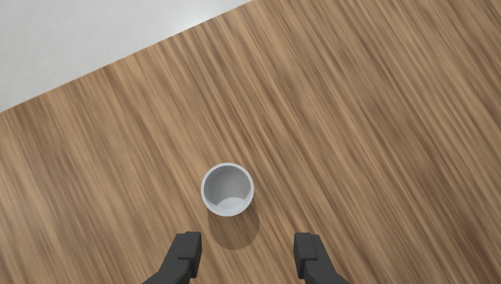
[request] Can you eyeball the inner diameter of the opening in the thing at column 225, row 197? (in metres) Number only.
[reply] 0.04
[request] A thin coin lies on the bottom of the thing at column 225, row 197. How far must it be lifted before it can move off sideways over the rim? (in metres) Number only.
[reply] 0.02
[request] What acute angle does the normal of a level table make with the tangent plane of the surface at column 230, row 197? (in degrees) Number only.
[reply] 90
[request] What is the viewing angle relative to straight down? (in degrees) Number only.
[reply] 10
